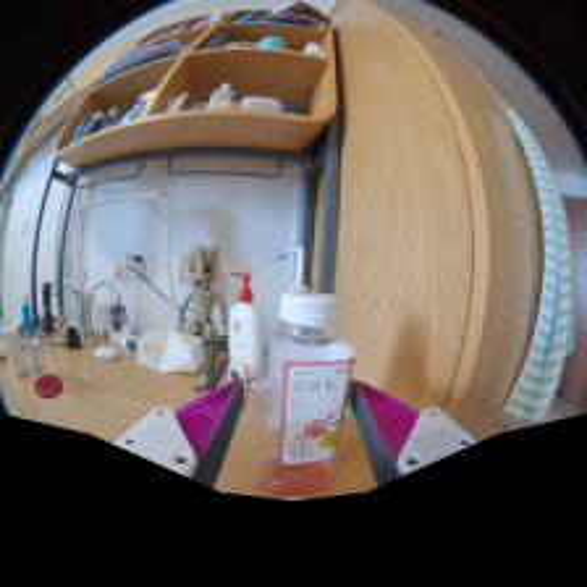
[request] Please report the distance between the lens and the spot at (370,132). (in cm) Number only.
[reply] 29.8
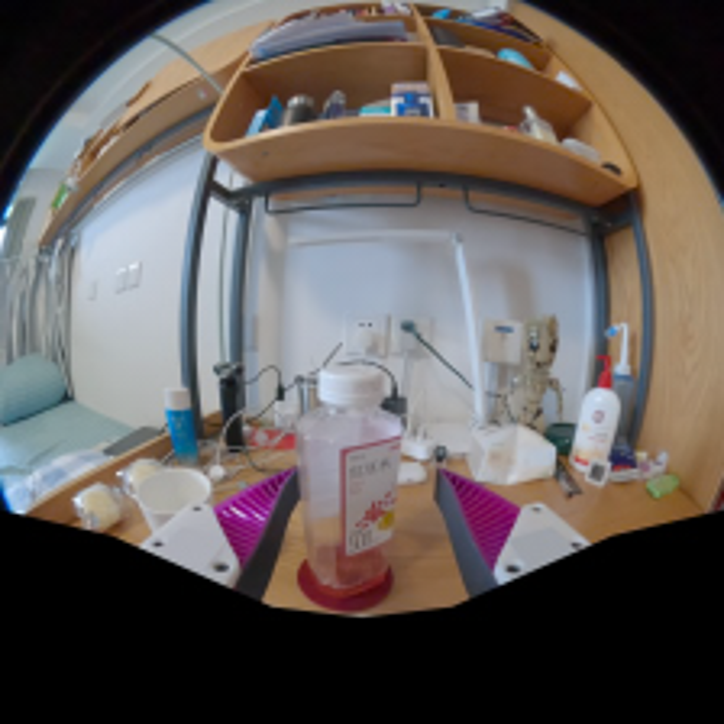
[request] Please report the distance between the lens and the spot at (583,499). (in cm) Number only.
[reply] 26.5
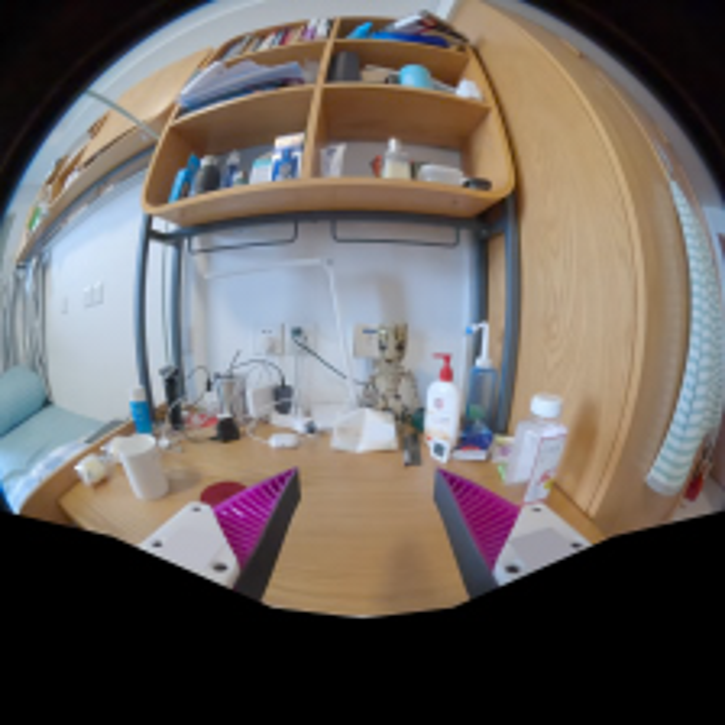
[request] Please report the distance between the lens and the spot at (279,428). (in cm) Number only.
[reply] 63.5
